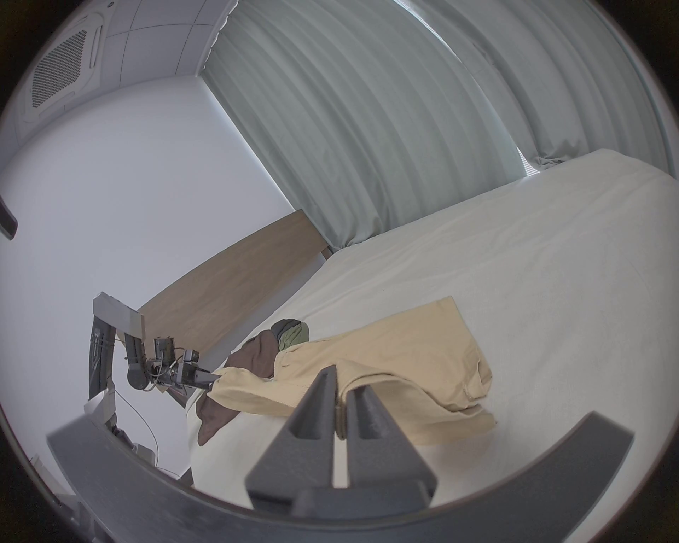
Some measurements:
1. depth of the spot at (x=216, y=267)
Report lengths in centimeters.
Roughly 95 centimetres
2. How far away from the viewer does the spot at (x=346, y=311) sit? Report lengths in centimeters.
Roughly 58 centimetres
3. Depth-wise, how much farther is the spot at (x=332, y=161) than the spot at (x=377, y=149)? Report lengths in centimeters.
Roughly 18 centimetres
